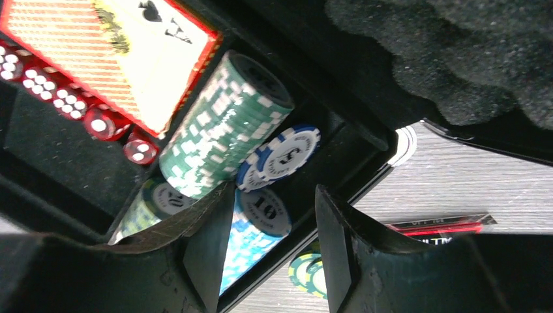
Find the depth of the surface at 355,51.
Somewhere near 10.9cm.
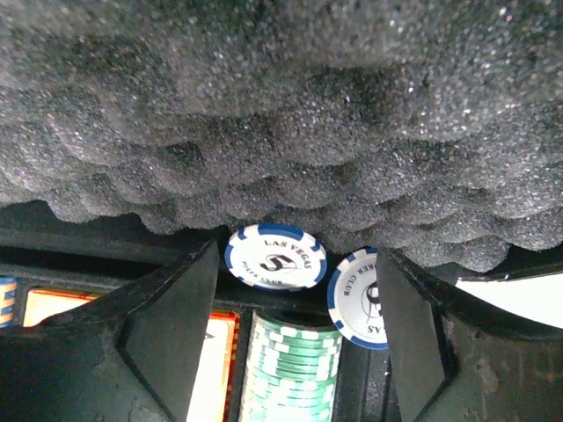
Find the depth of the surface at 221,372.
Somewhere near 16.7cm.
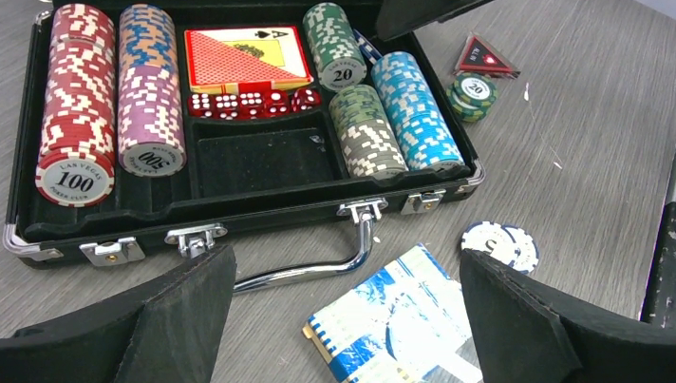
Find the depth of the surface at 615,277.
Somewhere near 30.0cm.
